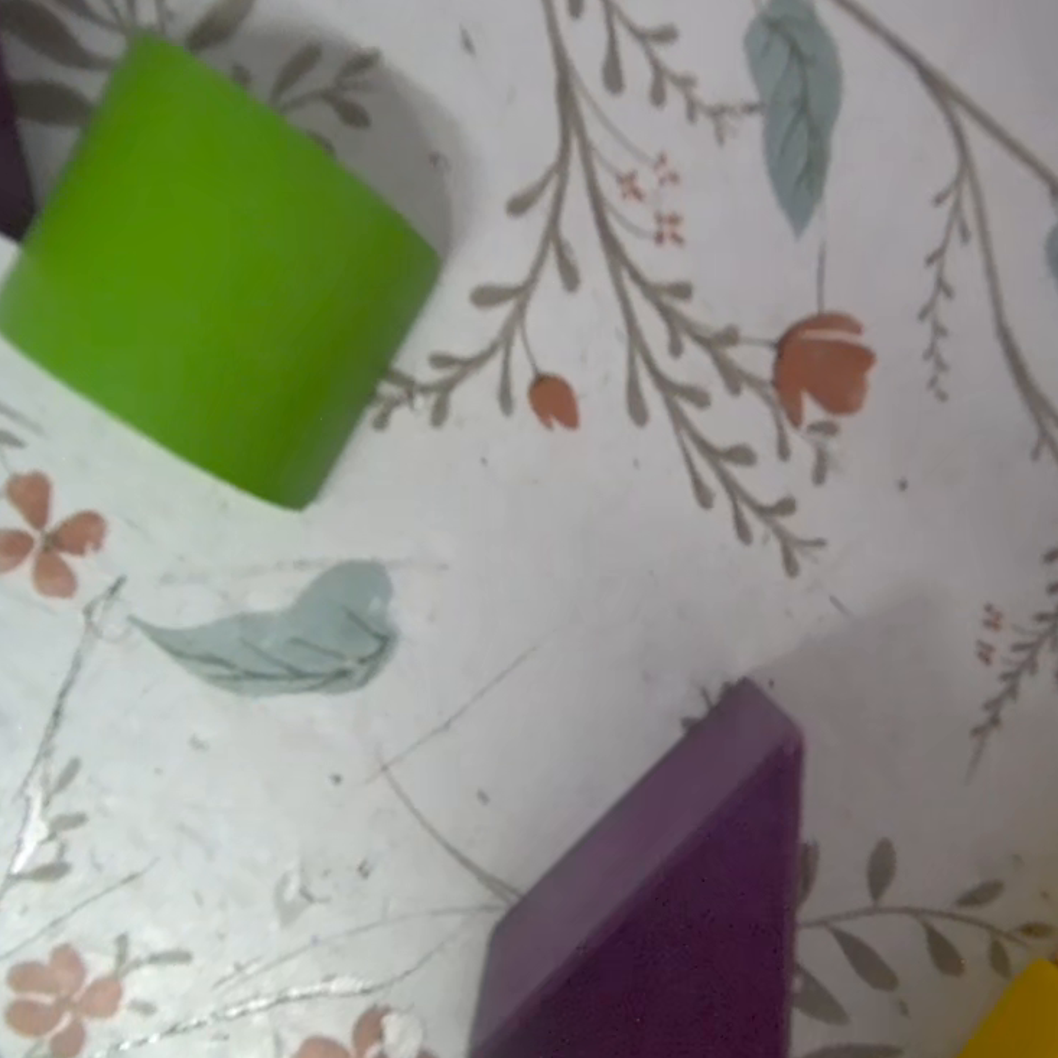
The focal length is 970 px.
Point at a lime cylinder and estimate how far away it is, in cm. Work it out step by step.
Position in the image: (217, 282)
Endpoints: (135, 428), (299, 131)
Size in the image = √((299 - 135)² + (428 - 131)²) = 339 px
Physical size ≈ 2.9 cm
Depth = focal length × physical size / size in the image = 970 × 2.9 / 339 = 8.3 cm
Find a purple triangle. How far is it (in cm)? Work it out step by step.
Position in the image: (631, 1028)
Endpoints: (477, 1012), (789, 1026)
Size in the image = √((789 - 477)² + (1026 - 1012)²) = 312 px
Physical size ≈ 3.2 cm
Depth = focal length × physical size / size in the image = 970 × 3.2 / 312 = 9.9 cm
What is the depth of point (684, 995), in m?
0.10
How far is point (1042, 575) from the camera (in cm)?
11.5
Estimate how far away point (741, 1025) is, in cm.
10.0
